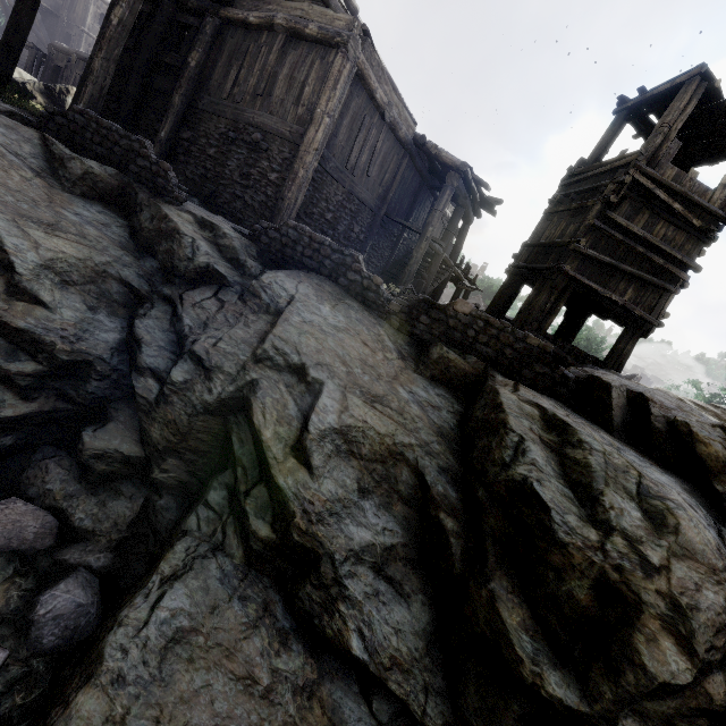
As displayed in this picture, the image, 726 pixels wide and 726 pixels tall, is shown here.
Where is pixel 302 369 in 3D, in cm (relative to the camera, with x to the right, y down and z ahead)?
(-90, 9, 538)

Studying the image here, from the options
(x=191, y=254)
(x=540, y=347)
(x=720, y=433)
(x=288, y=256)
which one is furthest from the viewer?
(x=288, y=256)

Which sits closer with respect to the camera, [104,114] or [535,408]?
[535,408]

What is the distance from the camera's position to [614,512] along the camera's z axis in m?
3.53

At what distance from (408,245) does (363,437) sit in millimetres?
14607

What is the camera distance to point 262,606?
161 inches

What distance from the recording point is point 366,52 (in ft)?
31.4

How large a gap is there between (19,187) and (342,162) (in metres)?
7.68

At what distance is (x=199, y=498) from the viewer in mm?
5195

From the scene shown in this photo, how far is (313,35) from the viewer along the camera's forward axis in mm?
9211

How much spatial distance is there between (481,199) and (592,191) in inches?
188

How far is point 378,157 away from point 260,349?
979 centimetres

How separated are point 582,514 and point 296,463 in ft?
10.4

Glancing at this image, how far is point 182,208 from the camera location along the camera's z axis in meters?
7.14

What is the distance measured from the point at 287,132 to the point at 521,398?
29.2 feet

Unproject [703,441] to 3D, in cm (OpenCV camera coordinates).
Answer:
(430, 99, 457)

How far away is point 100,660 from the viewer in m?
3.33

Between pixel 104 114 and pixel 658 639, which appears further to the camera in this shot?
pixel 104 114

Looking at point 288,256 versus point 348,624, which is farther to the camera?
point 288,256

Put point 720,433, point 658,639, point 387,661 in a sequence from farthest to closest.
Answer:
point 720,433 > point 387,661 > point 658,639

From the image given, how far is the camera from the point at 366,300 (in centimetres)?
692

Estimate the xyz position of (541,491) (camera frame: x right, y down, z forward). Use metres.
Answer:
(1.87, 1.35, 3.80)

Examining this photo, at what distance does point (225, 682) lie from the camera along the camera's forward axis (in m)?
3.49
